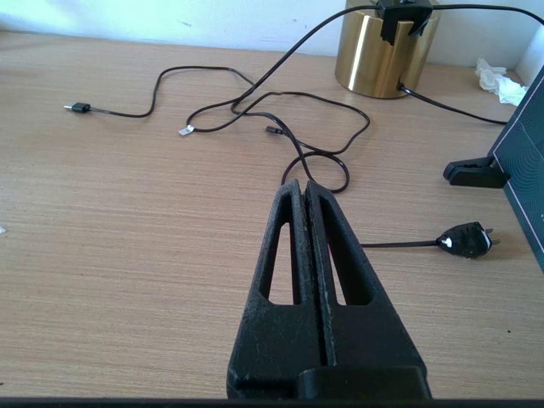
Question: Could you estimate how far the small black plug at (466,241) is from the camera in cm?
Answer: 32.0 cm

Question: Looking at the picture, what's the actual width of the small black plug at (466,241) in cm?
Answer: 3.1 cm

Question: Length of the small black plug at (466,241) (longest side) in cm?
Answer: 4.4 cm

